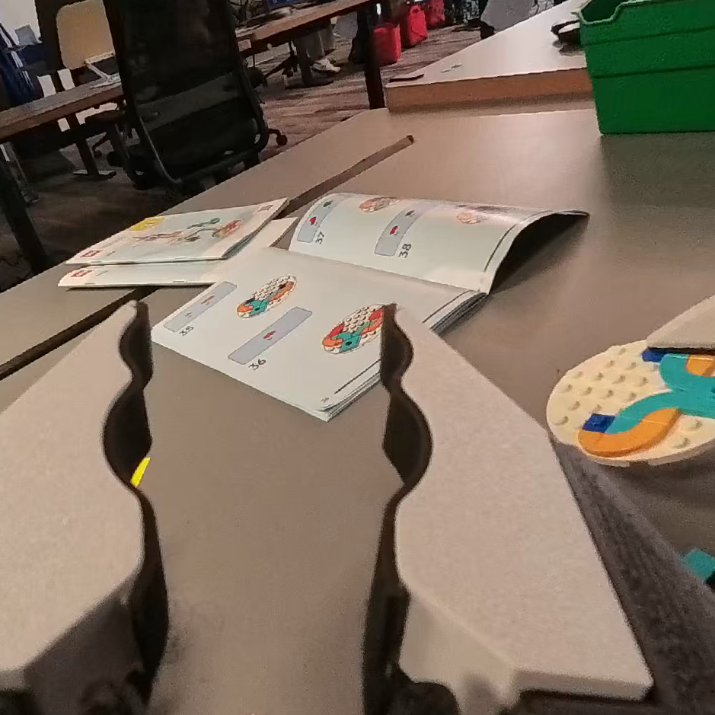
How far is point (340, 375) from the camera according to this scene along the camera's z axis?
0.31 metres

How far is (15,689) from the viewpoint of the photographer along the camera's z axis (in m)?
0.06

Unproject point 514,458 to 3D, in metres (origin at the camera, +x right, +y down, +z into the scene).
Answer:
(0.022, 0.015, 0.094)

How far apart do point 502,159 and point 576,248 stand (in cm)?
19.6

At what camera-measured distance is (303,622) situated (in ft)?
0.64

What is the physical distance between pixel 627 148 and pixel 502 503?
0.50 m

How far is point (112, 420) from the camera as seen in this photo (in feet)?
0.30

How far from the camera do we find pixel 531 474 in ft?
0.30

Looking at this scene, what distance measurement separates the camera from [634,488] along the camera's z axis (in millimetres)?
223

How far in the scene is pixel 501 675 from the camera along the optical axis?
0.07 metres

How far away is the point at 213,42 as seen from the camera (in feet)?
6.78

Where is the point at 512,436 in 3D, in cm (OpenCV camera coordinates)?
(2.3, 1.2, 9.8)

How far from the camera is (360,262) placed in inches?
16.35

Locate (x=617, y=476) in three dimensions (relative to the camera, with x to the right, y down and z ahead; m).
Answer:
(0.088, 0.042, 0.228)
